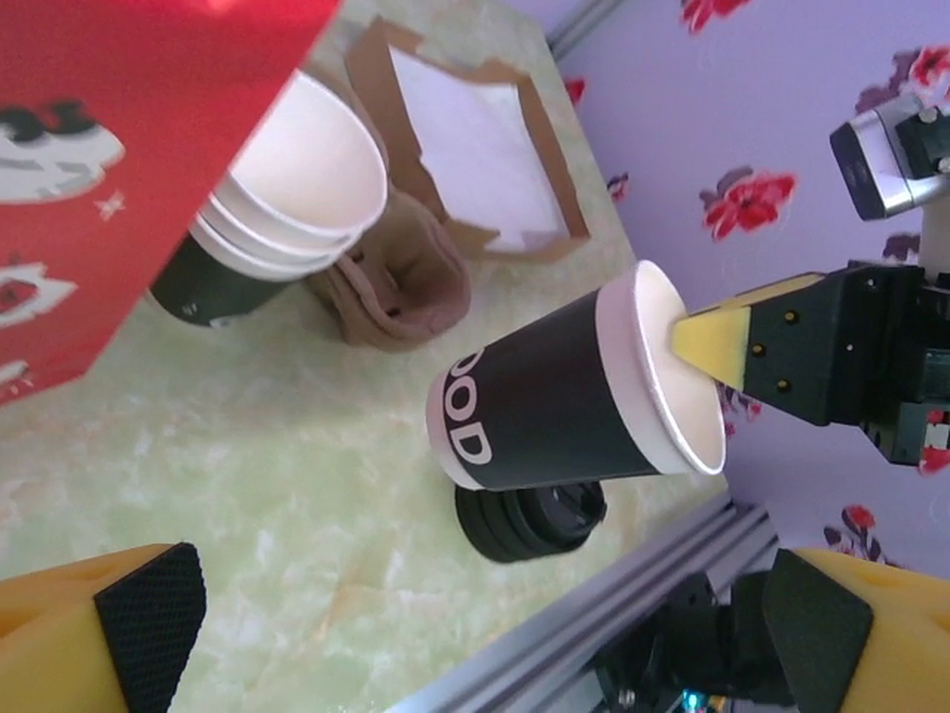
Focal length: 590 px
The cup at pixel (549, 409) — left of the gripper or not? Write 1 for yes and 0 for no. 0
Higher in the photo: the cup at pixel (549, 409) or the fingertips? The cup at pixel (549, 409).
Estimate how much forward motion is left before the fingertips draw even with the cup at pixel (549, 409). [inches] 4.6 inches.
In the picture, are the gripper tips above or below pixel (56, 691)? Above.
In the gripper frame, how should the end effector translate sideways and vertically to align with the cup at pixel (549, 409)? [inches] 1.0 inches right / 2.1 inches down.
